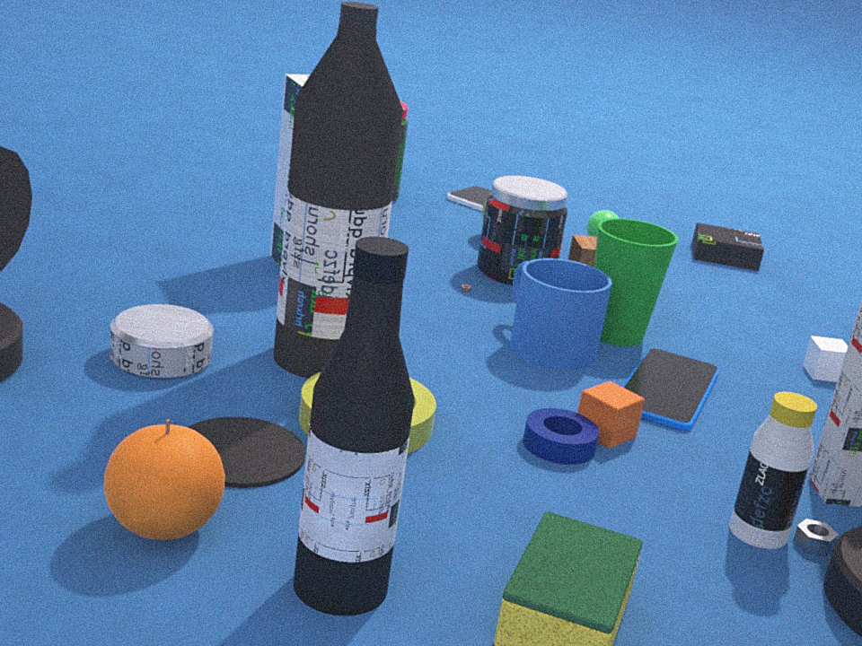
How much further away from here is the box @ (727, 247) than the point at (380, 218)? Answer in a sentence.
Behind the point at (380, 218), at a greater camera distance, sits the box @ (727, 247), by 46.4 cm.
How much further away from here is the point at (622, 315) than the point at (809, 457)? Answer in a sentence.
Behind the point at (809, 457), at a greater camera distance, sits the point at (622, 315), by 31.7 cm.
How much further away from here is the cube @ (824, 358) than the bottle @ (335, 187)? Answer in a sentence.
Behind the bottle @ (335, 187), at a greater camera distance, sits the cube @ (824, 358), by 20.3 cm.
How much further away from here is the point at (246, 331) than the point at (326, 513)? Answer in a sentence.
Behind the point at (326, 513), at a greater camera distance, sits the point at (246, 331), by 38.6 cm.
